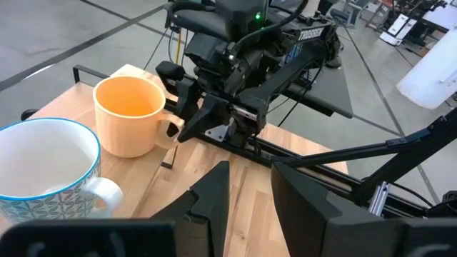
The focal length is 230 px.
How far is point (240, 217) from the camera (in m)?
0.486
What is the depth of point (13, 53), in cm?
180.2
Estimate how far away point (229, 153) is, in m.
0.602
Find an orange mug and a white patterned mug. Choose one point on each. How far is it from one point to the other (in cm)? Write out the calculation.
Orange mug: pixel (129, 97), depth ≈ 33.0 cm
White patterned mug: pixel (66, 140), depth ≈ 22.2 cm
Offset across the image ≈ 5.9 cm
Depth offset = 33.0 - 22.2 = 10.8 cm
Total distance = √(offset across the image² + depth offset²) = √(5.9² + 10.8²) = 12.3 cm
